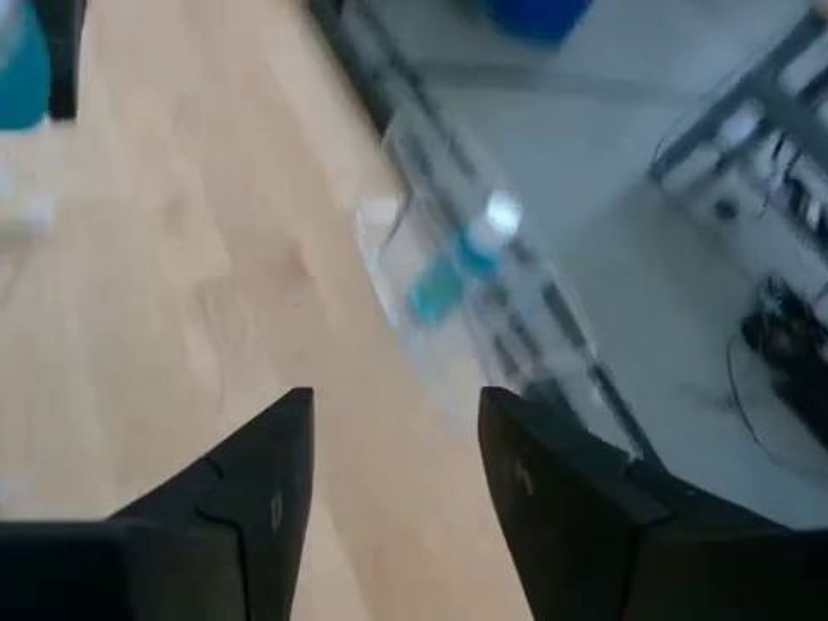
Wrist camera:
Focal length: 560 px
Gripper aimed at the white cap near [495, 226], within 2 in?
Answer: No.
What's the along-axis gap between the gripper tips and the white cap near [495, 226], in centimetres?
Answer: 21
